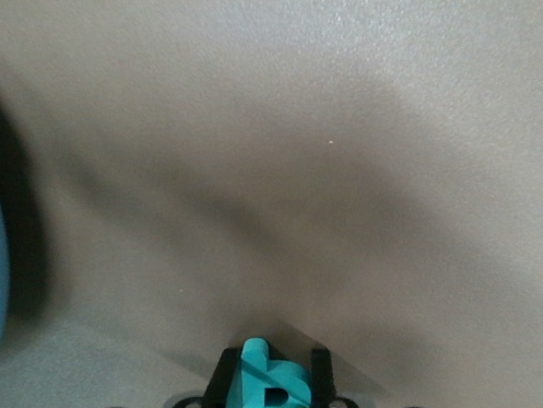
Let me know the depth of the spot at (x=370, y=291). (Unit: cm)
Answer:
That's 14.3 centimetres.
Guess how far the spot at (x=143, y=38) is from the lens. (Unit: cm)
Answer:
It's 12.7 centimetres away.
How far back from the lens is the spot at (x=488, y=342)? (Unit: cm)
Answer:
Somewhere near 14.4 centimetres.
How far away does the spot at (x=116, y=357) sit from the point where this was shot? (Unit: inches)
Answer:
It's roughly 6.3 inches from the lens.
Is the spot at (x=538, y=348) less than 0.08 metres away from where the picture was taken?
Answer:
no
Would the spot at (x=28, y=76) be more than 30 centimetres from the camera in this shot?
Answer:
no
